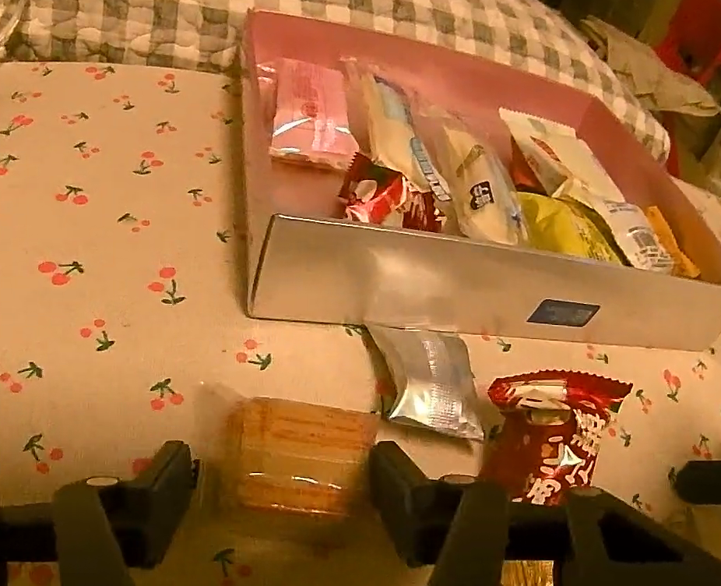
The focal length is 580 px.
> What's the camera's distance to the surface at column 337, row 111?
265 mm
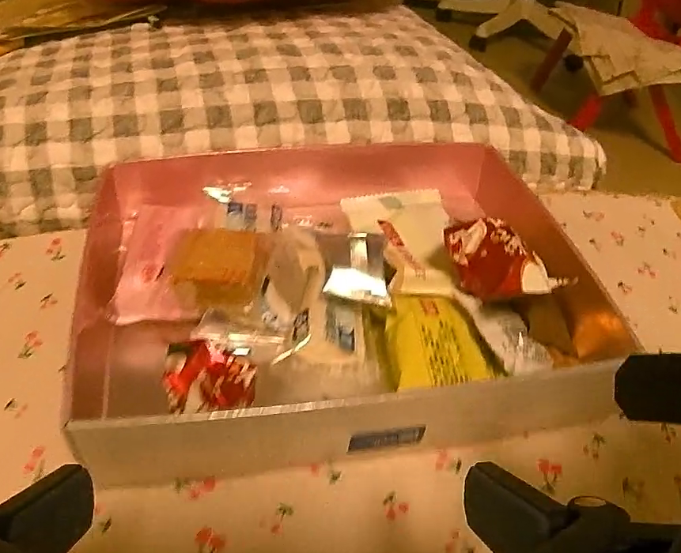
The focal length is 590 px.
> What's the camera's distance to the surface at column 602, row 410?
264 mm
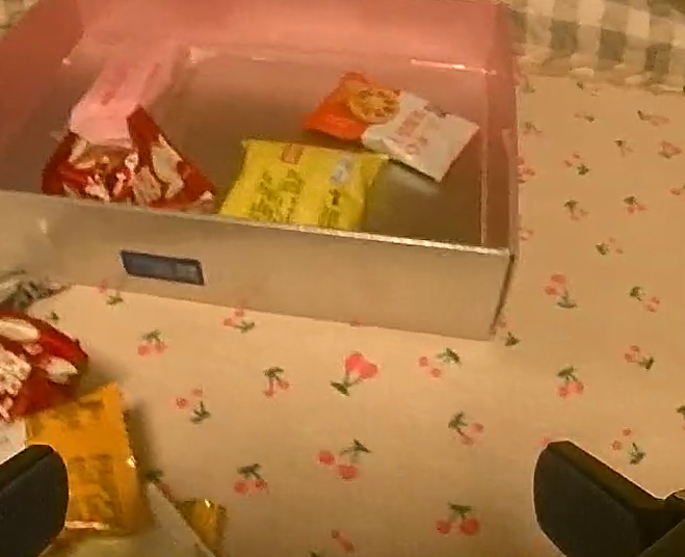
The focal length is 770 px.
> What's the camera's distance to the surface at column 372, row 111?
368 mm
